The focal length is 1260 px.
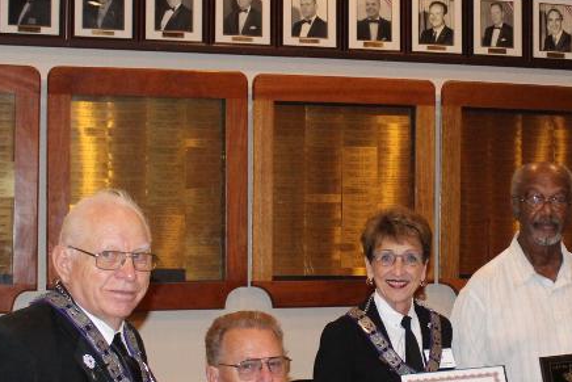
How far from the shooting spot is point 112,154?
5888 millimetres

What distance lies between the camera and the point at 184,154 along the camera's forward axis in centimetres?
597

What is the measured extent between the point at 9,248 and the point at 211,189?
37.0 inches

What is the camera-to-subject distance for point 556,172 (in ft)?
11.7

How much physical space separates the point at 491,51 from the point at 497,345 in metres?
3.05

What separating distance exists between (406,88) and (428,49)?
25cm

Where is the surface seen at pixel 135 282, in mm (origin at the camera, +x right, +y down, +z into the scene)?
(-309, 191, 2662)

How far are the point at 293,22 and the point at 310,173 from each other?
28.9 inches

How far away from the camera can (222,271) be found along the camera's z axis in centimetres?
596

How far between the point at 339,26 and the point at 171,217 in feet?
4.04

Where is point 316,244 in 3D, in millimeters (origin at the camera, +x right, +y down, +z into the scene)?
(148, 257, 6057)

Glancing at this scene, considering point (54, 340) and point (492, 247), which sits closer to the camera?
point (54, 340)

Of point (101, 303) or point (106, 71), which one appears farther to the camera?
point (106, 71)

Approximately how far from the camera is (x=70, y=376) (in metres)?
2.53

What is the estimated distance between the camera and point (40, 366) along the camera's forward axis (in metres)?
2.48

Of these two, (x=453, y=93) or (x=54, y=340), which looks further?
(x=453, y=93)

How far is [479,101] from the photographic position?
627cm

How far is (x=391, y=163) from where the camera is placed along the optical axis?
618 centimetres

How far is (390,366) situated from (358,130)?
8.90 feet

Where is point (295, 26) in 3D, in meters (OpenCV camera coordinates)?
(0.05, -0.79, 6.13)

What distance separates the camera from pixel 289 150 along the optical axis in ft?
19.9
